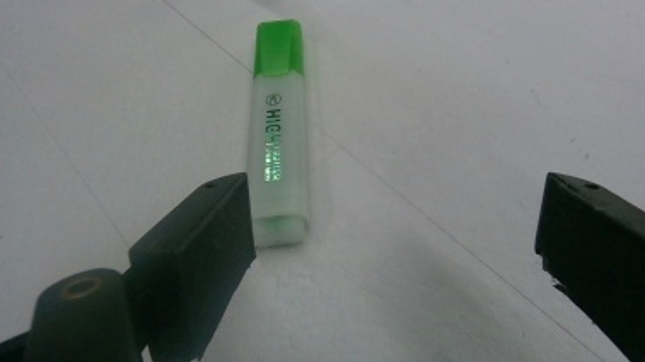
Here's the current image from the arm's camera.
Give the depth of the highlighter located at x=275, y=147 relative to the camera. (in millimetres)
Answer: Approximately 152 millimetres
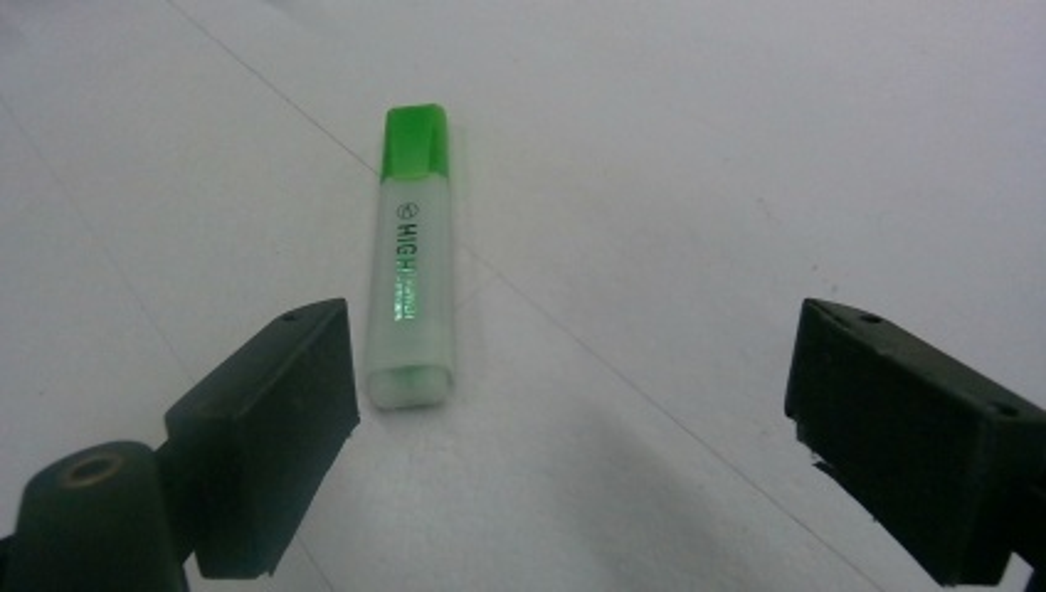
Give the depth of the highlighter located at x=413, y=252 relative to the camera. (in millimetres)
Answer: Approximately 168 millimetres
